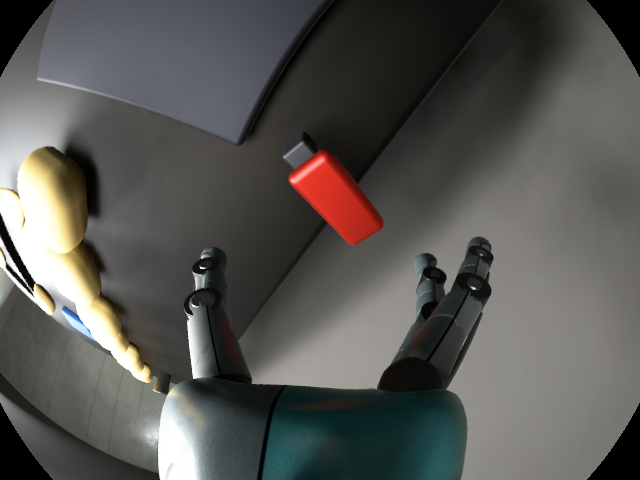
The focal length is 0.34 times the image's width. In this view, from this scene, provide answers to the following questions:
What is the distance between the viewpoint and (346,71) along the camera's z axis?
138mm

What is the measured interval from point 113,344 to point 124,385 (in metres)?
2.617

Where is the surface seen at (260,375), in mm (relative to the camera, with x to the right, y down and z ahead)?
(-307, 698, 935)

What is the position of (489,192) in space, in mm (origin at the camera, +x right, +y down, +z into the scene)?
(311, -87, 305)

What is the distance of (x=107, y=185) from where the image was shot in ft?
0.575

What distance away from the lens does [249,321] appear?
376 millimetres

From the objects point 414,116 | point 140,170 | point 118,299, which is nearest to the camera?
point 140,170

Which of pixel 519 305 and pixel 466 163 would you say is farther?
pixel 466 163

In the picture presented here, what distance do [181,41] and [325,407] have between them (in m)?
0.220

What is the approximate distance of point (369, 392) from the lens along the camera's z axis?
3.5cm

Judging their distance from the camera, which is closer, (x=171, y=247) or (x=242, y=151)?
(x=242, y=151)

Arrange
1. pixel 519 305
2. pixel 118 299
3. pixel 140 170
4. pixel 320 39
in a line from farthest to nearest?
1. pixel 118 299
2. pixel 519 305
3. pixel 140 170
4. pixel 320 39

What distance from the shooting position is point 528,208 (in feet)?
0.740

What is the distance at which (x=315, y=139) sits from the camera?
0.177 meters

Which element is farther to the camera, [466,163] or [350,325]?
[350,325]

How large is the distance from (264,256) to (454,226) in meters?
0.346

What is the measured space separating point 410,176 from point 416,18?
0.468 metres

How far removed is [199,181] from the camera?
193mm

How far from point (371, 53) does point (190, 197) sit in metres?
0.225

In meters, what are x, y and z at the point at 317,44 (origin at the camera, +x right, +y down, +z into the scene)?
(-0.002, -0.154, 0.121)

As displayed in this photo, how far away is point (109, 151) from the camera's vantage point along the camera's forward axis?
150 millimetres

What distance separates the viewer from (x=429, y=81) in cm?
13.9

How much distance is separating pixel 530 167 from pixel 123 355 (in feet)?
3.965
